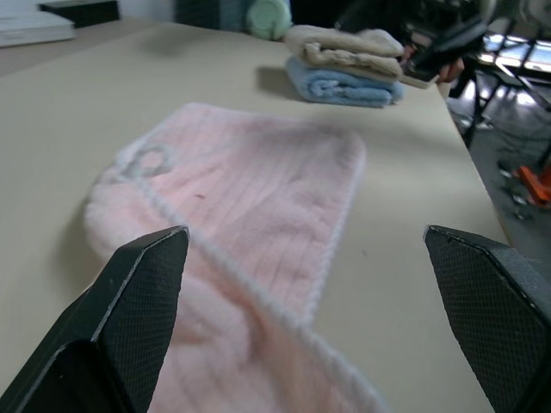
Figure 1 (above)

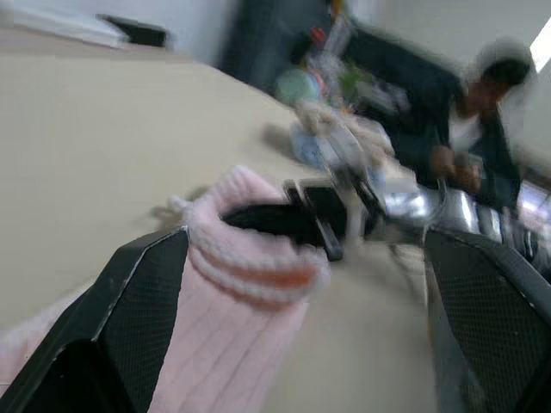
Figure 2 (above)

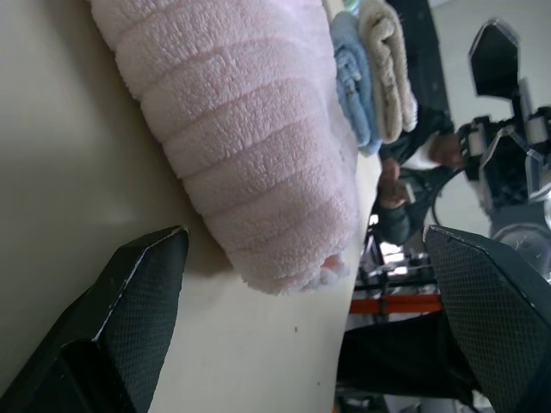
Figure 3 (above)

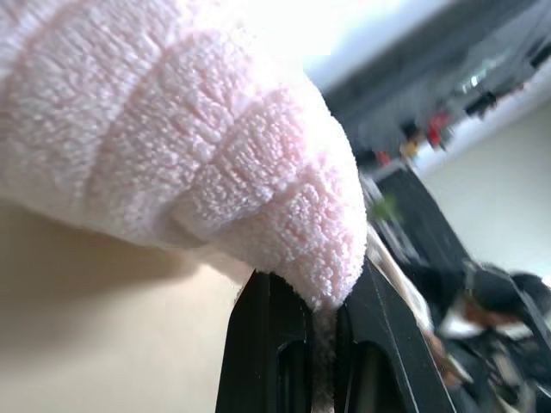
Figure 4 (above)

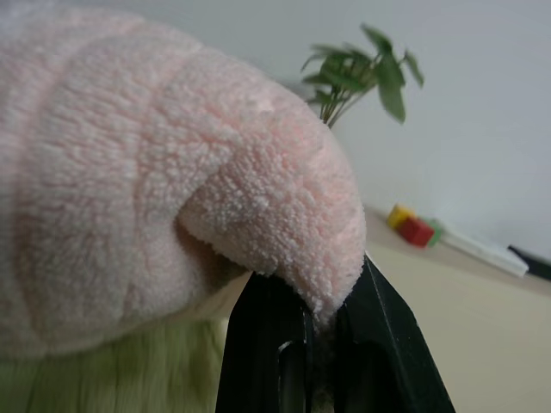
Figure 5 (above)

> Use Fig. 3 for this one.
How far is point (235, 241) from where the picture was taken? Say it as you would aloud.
Nine centimetres
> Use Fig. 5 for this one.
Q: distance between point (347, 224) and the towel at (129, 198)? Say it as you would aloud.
Four centimetres
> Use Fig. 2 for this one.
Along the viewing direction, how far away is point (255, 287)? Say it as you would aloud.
Twenty-three centimetres
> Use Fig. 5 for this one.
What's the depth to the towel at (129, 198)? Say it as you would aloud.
Six centimetres
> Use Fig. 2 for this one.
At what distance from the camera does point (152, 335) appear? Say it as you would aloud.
Eight centimetres
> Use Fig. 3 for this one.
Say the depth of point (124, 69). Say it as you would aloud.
Eight centimetres
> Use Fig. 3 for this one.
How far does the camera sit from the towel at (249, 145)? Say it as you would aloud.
Nine centimetres
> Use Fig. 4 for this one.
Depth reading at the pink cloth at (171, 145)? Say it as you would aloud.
Six centimetres
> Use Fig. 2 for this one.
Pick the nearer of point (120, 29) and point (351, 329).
Point (351, 329)
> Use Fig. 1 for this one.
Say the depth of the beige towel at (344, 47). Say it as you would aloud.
Forty-eight centimetres
